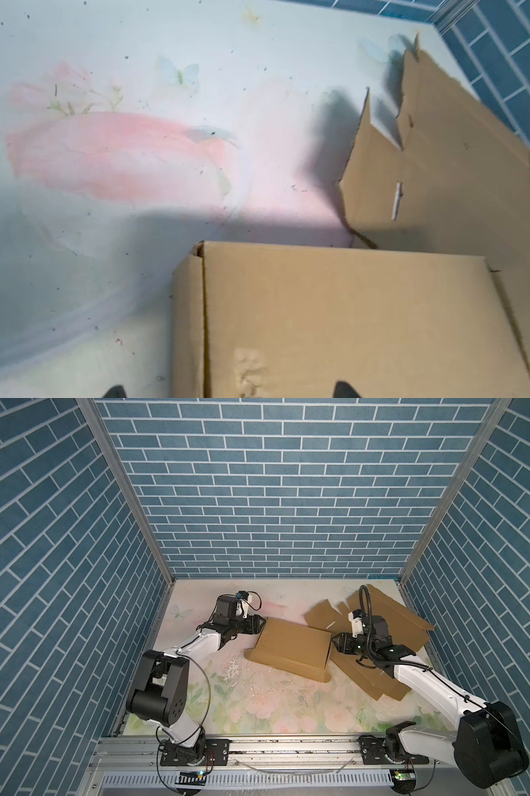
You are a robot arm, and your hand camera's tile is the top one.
lateral move to align with the box at pixel (345, 323): 7.8 centimeters to the right.
the box at pixel (345, 323) offset from fingertips along pointing direction: 8.4 centimeters.
